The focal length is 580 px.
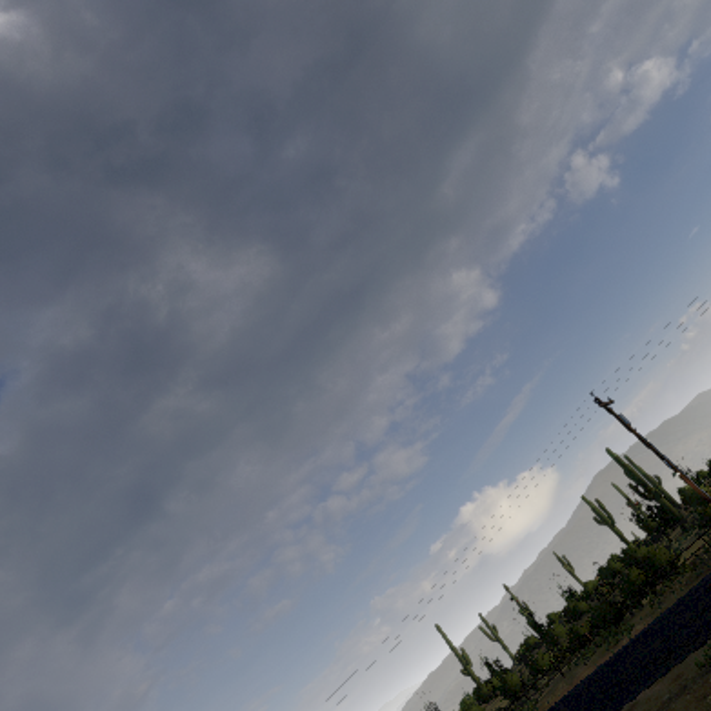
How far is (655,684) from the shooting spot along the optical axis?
1593cm

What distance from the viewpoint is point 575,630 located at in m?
31.9

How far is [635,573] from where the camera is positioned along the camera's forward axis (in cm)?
2948

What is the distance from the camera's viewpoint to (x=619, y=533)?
62604mm

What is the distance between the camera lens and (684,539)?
124 ft

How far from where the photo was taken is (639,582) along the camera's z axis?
2905 centimetres

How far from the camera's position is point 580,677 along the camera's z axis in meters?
27.3
